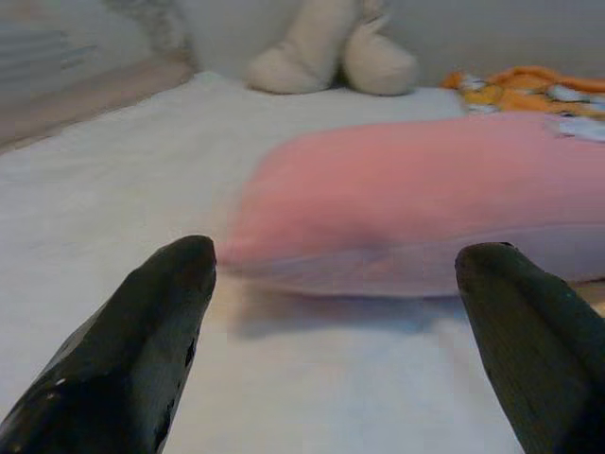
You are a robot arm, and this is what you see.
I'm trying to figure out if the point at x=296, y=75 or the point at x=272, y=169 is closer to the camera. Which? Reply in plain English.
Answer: Should be the point at x=272, y=169.
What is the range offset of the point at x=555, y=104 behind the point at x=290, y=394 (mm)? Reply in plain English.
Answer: The point at x=555, y=104 is farther by 633 mm.
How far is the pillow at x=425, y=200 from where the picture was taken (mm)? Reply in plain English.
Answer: Its depth is about 283 mm.
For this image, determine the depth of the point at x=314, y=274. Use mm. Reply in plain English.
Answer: Around 292 mm.
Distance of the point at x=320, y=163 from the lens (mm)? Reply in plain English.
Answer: The depth is 320 mm.
